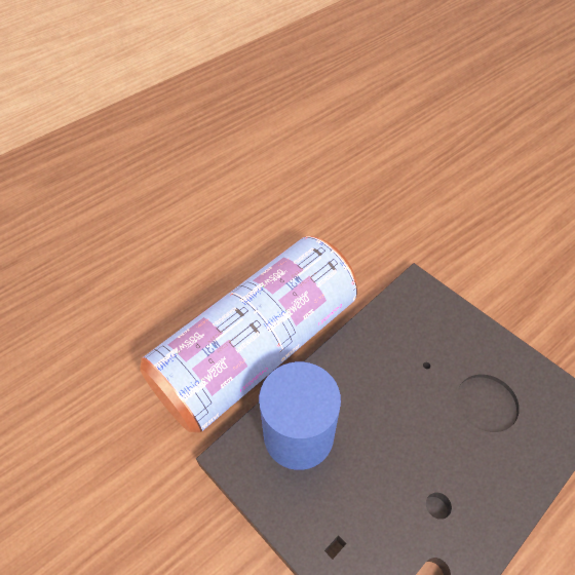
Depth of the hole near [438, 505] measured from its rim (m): 0.01
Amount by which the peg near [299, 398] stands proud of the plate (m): 0.05
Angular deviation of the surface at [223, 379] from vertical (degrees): 40
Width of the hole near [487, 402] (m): 0.04
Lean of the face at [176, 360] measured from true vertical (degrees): 86
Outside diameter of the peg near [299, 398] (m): 0.04
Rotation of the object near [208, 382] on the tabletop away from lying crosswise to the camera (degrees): 44
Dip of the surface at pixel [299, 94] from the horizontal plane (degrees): 0
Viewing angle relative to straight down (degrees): 34
